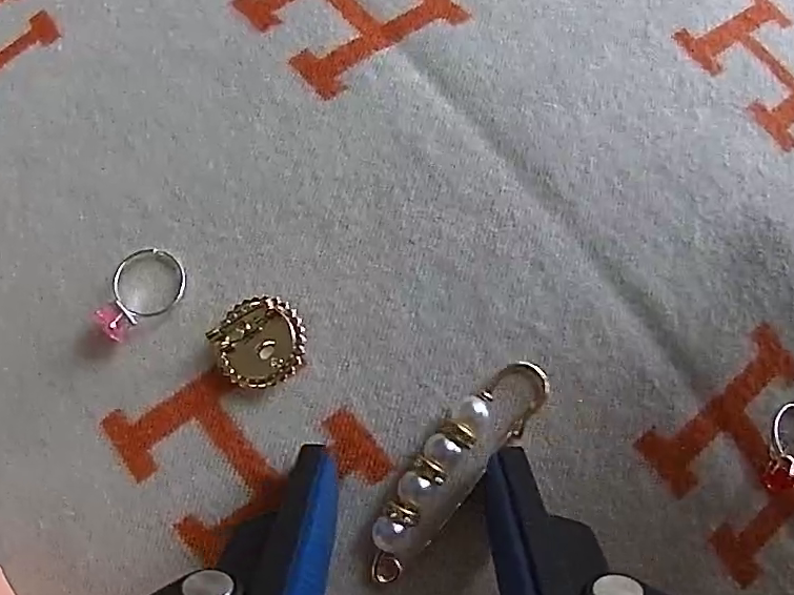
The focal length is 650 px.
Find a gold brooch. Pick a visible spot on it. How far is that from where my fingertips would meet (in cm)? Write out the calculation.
Where the fingertips would meet: pixel (400, 475), depth ≈ 13.1 cm
Gold brooch: pixel (257, 341), depth ≈ 13.0 cm
Forward = object depth - fingertip depth = 13.0 - 13.1 = -0.1 cm
Right of the fingertips ≈ -2.9 cm
Down from the fingertips ≈ -2.8 cm
Total distance = √(forward² + right² + down²) = √((-0.1)² + (-2.9)² + (-2.8)²) = 4.0 cm
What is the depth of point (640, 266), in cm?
13.9
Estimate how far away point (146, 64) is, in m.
0.151
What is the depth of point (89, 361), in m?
0.133
